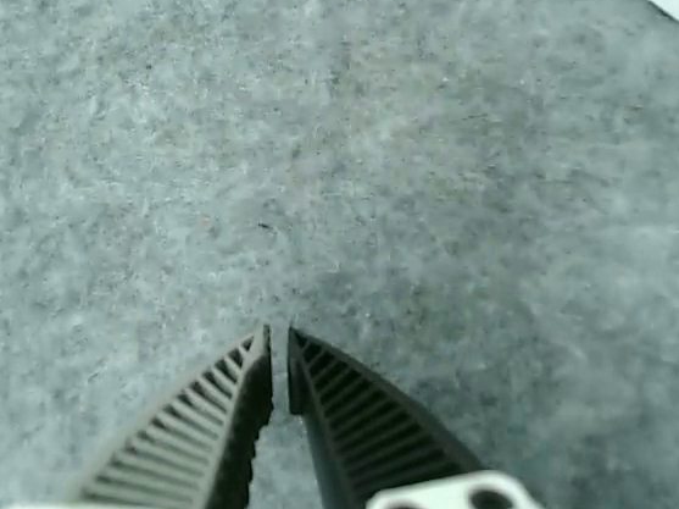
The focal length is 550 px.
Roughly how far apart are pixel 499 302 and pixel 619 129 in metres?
0.064

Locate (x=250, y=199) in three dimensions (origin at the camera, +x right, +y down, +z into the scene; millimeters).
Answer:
(-27, -17, 168)

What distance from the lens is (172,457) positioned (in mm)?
87

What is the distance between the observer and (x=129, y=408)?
15.3 cm

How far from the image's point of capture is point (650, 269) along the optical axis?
0.504 feet

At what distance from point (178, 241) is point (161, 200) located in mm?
15

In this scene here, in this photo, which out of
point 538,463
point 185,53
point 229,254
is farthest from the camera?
point 185,53

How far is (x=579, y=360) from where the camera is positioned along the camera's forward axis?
148 mm

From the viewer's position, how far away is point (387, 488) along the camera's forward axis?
0.081 m

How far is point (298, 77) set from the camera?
17.9 centimetres

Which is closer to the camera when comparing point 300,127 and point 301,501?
point 301,501

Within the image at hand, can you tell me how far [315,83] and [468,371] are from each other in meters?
0.101

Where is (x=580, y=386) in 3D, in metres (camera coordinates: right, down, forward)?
(0.063, 0.034, 0.147)

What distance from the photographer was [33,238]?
170 millimetres

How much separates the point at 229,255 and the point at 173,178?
0.032m

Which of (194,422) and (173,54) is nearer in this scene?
(194,422)

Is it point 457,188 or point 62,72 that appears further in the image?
point 62,72

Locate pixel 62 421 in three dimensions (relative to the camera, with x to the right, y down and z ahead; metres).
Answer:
(-0.077, 0.047, 0.153)

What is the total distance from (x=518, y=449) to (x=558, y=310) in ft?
0.126

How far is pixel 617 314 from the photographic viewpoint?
0.151 metres

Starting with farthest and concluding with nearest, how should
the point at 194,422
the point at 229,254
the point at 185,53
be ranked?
the point at 185,53, the point at 229,254, the point at 194,422

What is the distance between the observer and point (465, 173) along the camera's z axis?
165 millimetres

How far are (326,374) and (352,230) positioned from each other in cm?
6.0
